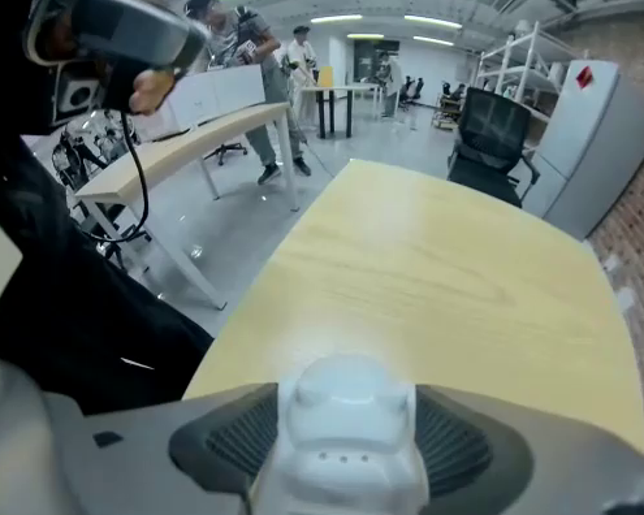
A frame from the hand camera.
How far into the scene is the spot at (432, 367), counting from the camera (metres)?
0.124 metres
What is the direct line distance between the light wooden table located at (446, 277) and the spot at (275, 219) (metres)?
1.339 metres
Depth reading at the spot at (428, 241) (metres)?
0.215 metres
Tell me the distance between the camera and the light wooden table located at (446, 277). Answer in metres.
0.180 metres
